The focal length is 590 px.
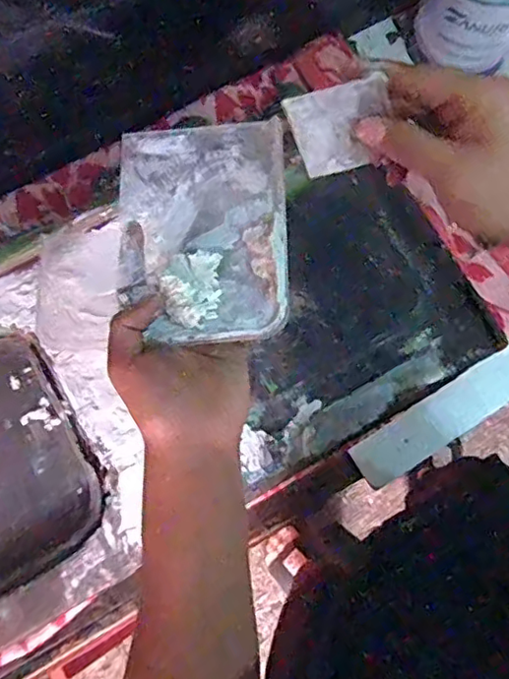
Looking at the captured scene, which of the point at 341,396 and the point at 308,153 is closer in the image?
the point at 308,153

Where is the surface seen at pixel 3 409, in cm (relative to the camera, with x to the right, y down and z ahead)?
(-27.7, 7.7, 64.9)

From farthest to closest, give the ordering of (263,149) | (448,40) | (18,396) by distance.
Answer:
(448,40), (18,396), (263,149)

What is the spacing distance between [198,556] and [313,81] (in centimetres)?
66.3

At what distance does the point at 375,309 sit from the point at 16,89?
52.2 cm

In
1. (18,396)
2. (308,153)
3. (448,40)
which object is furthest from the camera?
(448,40)

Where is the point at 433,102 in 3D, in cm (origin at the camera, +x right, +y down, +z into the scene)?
(9.3, -12.3, 29.9)

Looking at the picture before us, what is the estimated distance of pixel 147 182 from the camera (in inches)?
15.83

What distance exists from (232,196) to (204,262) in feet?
0.174

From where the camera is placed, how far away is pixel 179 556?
1.188 feet

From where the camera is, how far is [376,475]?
0.710 meters

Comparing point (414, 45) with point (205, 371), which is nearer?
point (205, 371)

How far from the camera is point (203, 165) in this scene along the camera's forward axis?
0.399 meters

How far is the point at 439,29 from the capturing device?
2.557 ft

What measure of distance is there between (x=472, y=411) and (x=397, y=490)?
0.667 m

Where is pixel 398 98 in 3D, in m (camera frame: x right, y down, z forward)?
(0.076, -0.128, 0.305)

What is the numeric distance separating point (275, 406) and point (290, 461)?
0.197 ft

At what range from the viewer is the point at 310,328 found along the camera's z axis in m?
0.677

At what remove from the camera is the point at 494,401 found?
2.418 feet

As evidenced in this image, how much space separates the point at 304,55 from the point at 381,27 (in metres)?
0.144

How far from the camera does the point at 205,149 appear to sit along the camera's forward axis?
401 mm

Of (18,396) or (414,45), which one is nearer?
(18,396)

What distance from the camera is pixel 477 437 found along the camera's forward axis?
1358 millimetres
